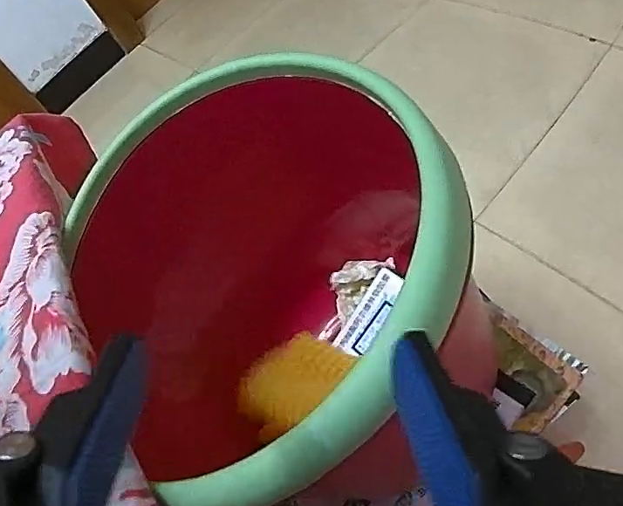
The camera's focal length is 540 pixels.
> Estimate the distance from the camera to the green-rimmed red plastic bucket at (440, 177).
I'd estimate 19.9 centimeters.
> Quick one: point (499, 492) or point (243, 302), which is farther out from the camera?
That would be point (243, 302).
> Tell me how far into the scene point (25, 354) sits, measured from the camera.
It's 23.0 centimeters away.
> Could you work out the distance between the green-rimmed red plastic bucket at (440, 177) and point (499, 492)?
roughly 14.1 centimeters
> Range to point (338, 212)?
Estimated at 40.0 centimeters.
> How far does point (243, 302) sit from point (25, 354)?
I get 21.9 centimeters.
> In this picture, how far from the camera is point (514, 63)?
97.7 centimeters from the camera.
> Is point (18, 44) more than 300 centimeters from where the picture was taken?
no
